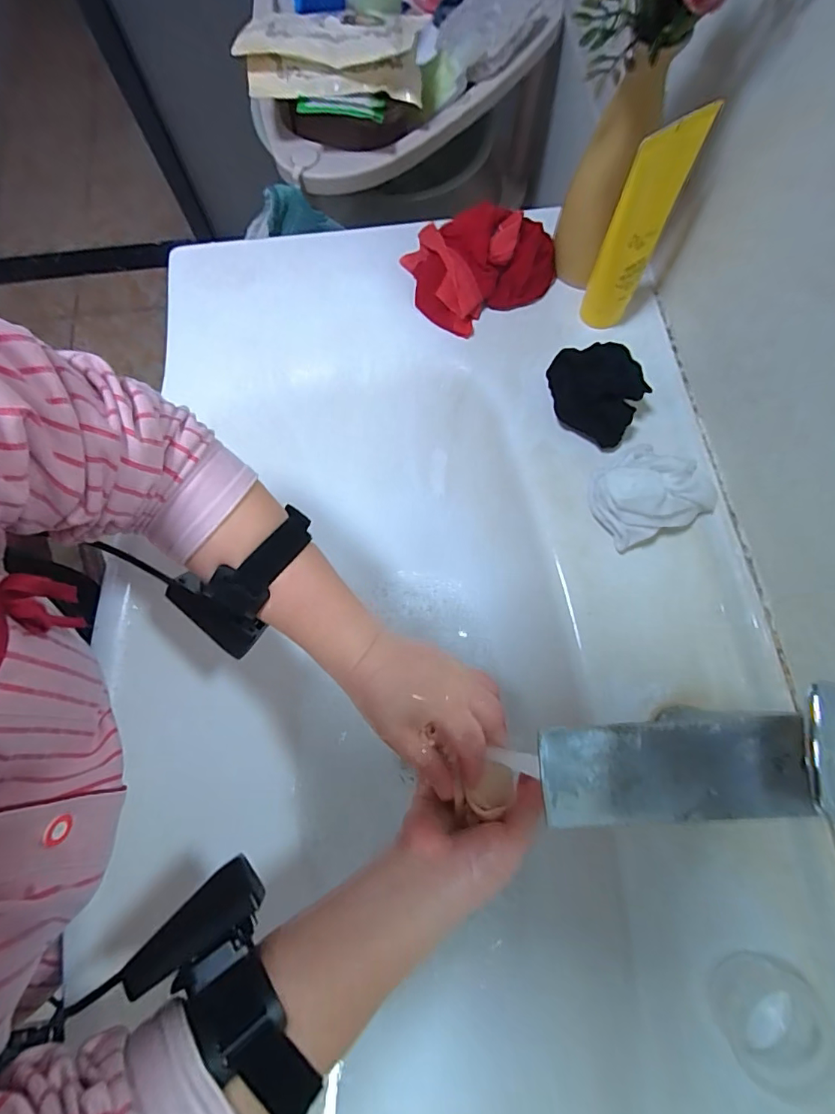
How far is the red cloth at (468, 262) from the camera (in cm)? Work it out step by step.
Edges: (415, 306), (549, 235)
Real size: about 13.6 cm
Size in the image = sqrt((549 - 415)^2 + (306 - 235)^2) = 152 px
Focal length: about 480 px
Distance = focal length * real size / size in the image = 480 * 13.6 / 152 = 42.9 cm
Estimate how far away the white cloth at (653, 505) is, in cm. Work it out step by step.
Edges: (597, 522), (696, 463)
Real size: about 8.5 cm
Size in the image = sqrt((696 - 597)^2 + (522 - 463)^2) = 115 px
Distance = focal length * real size / size in the image = 480 * 8.5 / 115 = 35.5 cm
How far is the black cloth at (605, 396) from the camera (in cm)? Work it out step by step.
Edges: (621, 344), (569, 430)
Real size: about 8.2 cm
Size in the image = sqrt((621 - 569)^2 + (430 - 344)^2) = 100 px
Distance = focal length * real size / size in the image = 480 * 8.2 / 100 = 39.4 cm
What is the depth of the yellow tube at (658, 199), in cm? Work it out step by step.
Edges: (699, 108), (596, 328)
Real size: about 18.3 cm
Size in the image = sqrt((699 - 596)^2 + (328 - 108)^2) = 243 px
Distance = focal length * real size / size in the image = 480 * 18.3 / 243 = 36.1 cm
